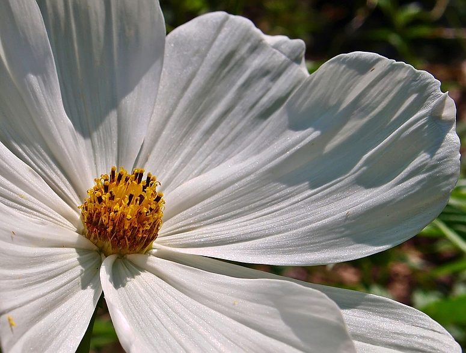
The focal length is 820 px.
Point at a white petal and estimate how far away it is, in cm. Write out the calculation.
Pixel: (328, 173)
Edge pixels: (154, 245), (453, 110)
Span in pixels = √((453 - 154)² + (245 - 110)²) = 328 px
Real span ≈ 4.2 cm
Depth = focal length × real span / span in pixels = 820 × 4.2 / 328 = 10.5 cm
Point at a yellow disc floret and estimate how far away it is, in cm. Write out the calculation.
Pixel: (123, 212)
Edge pixels: (105, 255), (141, 169)
Span in pixels = √((141 - 105)² + (255 - 169)²) = 93 px
Real span ≈ 1.2 cm
Depth = focal length × real span / span in pixels = 820 × 1.2 / 93 = 10.6 cm
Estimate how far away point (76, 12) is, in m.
0.11
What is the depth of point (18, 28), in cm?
10.1
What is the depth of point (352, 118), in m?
0.11
